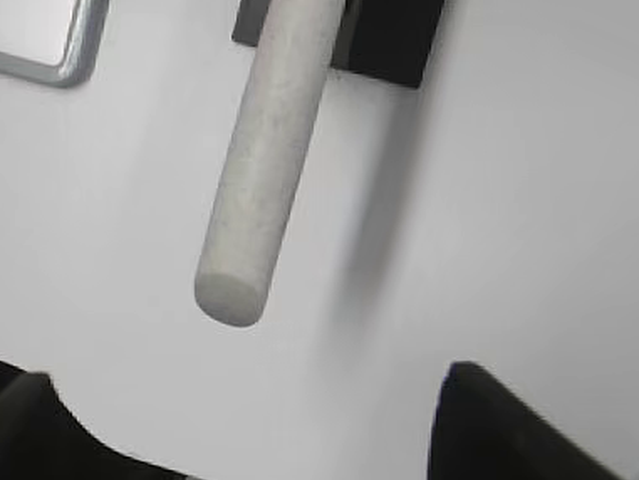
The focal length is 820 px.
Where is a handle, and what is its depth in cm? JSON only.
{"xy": [285, 81], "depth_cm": 19.0}
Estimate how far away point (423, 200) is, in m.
0.33
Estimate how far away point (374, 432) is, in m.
0.35
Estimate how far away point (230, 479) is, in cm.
35.6
